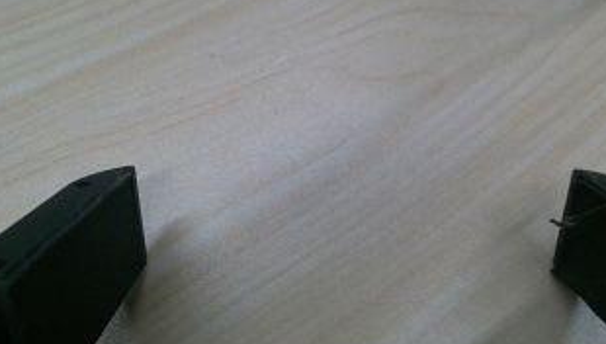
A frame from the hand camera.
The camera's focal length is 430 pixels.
what depth is the tabletop at (307, 75) at
In cm, please. Tell me briefly.
Answer: 12.1 cm.
What's the z-distance of point (59, 6) from the camera in cm? Tell me briefly.
Answer: About 13.4 cm from the camera.
Point (323, 282) — depth in cm? Tell me briefly.
Answer: About 9.7 cm.
